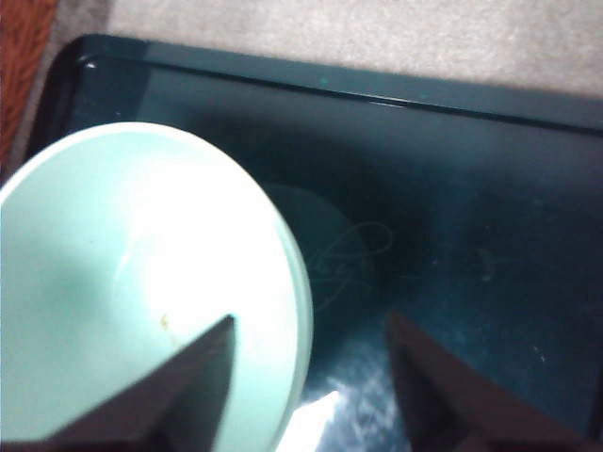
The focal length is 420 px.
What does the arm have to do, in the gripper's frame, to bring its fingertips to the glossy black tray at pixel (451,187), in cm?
Right 5.1 centimeters, up 2.9 centimeters, forward 4.4 centimeters.
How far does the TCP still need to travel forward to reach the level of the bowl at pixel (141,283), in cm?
About 4.9 centimeters.
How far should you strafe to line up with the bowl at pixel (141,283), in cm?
Left 6.9 centimeters.
